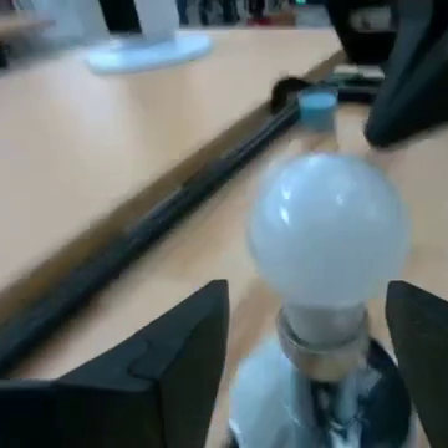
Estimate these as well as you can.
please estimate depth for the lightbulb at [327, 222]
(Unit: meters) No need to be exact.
0.13
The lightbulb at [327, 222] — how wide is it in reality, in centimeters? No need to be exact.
5
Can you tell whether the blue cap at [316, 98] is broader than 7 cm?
no
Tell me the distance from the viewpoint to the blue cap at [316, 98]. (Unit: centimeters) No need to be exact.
52
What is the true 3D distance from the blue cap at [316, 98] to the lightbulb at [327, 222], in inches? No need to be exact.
17
